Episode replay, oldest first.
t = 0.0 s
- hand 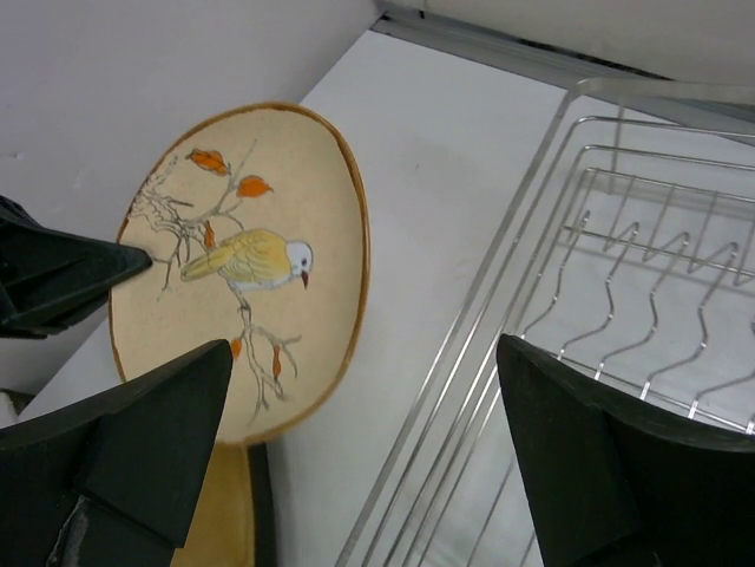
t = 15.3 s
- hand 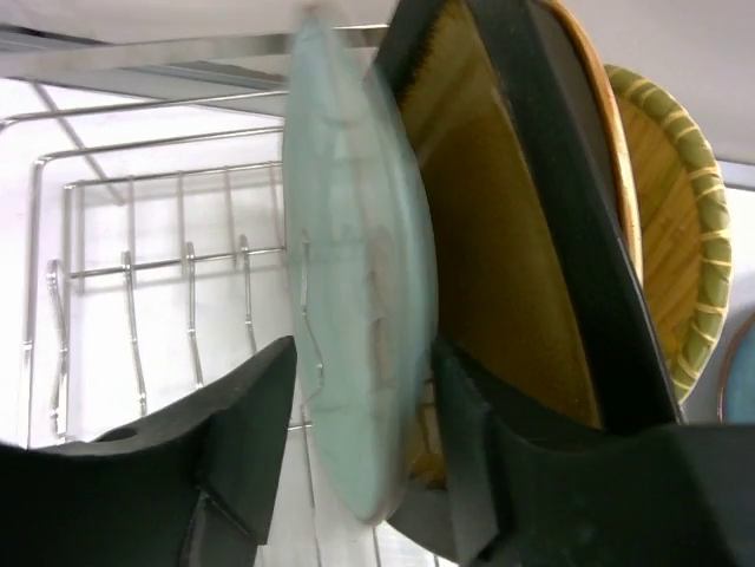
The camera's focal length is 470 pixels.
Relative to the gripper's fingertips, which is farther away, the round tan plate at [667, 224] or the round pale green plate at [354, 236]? round tan plate
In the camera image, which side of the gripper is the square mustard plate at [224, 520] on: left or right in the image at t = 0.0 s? left
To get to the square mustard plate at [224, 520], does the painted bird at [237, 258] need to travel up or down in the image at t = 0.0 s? down
